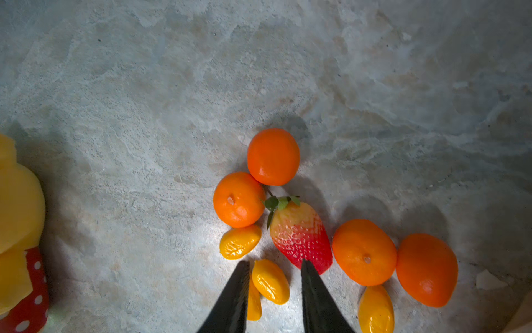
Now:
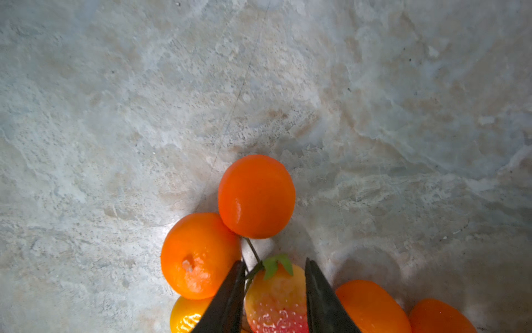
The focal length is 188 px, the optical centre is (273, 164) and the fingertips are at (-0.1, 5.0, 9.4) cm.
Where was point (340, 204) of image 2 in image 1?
[339, 163]
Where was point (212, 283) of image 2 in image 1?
[247, 215]
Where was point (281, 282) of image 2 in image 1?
[291, 210]
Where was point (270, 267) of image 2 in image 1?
[282, 201]
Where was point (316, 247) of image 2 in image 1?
[321, 197]
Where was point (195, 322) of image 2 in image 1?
[235, 245]
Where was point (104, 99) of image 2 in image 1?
[171, 104]
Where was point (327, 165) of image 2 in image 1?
[326, 134]
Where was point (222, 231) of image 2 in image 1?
[251, 182]
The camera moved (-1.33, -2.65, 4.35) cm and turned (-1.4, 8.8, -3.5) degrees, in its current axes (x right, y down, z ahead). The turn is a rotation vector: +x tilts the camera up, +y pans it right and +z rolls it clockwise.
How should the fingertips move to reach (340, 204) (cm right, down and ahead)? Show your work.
In image 1: (339, 163)
Lens distortion: small
Without the rotation = (339, 163) rotated by (1.4, -8.8, 3.5) degrees = (308, 162)
Disparity in y = 162 - 204 = -42 px
Pixels from centre = 162 - 164 = -2 px
Depth = (focal length * move down - pixels from centre * move ahead) / disparity = (188 * (-2.65) - (-2) * 4.35) / (-42) = (-498.2 - (-8.7)) / (-42) = -489.5 / (-42) = 11.7 cm
Right of the camera ~ 4.2 cm
Down from the camera ~ 2.3 cm
From the fingertips = (right, down, depth) - fingertips = (4.2, 2.3, 11.7) - (-0.1, 5.0, 9.4) = (4.3, -2.7, 2.3) cm
If I closed now, would that point be between the fingertips? no
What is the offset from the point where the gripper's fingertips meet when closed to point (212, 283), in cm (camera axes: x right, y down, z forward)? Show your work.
In image 1: (247, 215)
Lens distortion: small
Without the rotation = (247, 215) rotated by (1.4, -8.8, 3.5) degrees = (214, 209)
Disparity in y = 209 - 283 = -74 px
Pixels from centre = 209 - 164 = 45 px
Depth = (focal length * move down - pixels from centre * move ahead) / disparity = (188 * (-2.65) - 45 * 4.35) / (-74) = (-498.2 - 195.75) / (-74) = -693.95 / (-74) = 9.4 cm
Right of the camera ~ -3.1 cm
Down from the camera ~ 5.6 cm
From the fingertips = (right, down, depth) - fingertips = (-3.1, 5.6, 9.4) - (-0.1, 5.0, 9.4) = (-3.0, 0.6, 0.0) cm
If I closed now, would that point be between the fingertips? maybe
